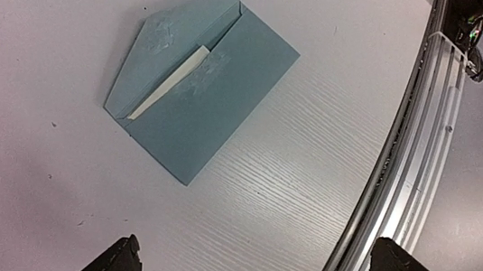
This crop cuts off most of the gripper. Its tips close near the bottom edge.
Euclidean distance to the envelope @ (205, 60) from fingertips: 297 mm
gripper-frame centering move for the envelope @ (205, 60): left by 64 mm, then down by 26 mm
